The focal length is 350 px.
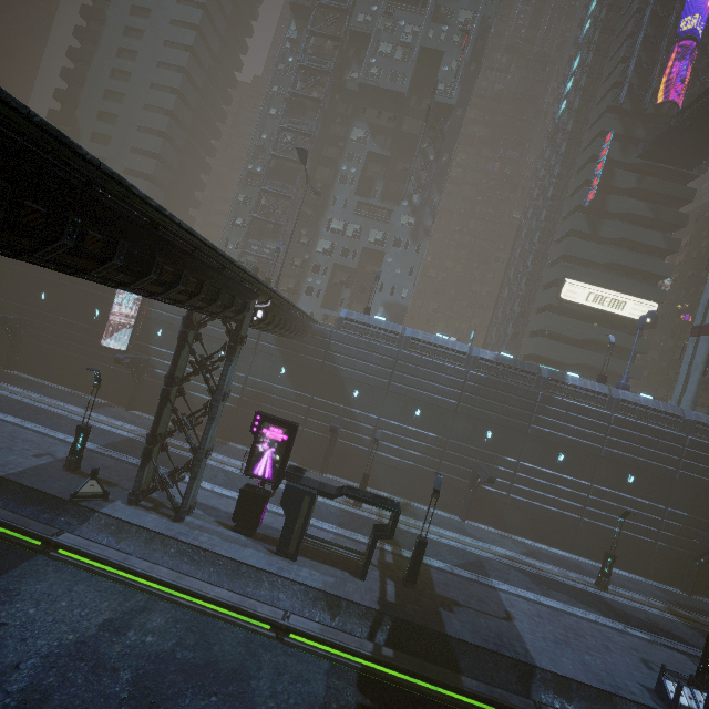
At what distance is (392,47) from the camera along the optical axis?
4262 cm

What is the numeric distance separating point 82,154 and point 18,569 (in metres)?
15.8

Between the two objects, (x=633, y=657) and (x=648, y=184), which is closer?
(x=633, y=657)

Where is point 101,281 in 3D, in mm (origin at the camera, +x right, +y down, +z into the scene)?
(-6828, -1957, 9562)

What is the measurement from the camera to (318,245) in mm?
45469

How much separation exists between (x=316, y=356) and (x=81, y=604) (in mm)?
20975

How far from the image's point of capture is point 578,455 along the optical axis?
1147 inches

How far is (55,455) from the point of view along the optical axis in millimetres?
19953

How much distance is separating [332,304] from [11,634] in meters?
39.5

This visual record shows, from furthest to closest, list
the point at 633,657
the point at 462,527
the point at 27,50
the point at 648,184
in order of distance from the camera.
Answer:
1. the point at 27,50
2. the point at 648,184
3. the point at 462,527
4. the point at 633,657

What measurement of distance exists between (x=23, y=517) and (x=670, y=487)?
42028 mm

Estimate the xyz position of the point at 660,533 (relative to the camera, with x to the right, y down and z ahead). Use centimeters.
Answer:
(2453, 1433, 2839)

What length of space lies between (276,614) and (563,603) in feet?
56.5

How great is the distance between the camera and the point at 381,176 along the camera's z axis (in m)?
46.8

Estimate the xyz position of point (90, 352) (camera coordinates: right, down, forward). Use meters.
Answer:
(-23.79, -0.15, 31.92)

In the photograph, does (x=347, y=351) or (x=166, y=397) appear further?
(x=347, y=351)

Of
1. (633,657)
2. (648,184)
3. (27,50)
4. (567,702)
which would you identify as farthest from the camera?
(27,50)

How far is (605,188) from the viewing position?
41.6 m

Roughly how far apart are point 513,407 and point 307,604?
2192 centimetres

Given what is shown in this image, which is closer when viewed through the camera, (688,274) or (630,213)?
(630,213)

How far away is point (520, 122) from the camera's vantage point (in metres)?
68.8

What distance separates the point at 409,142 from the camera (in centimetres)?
4612

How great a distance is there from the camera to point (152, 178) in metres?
48.8
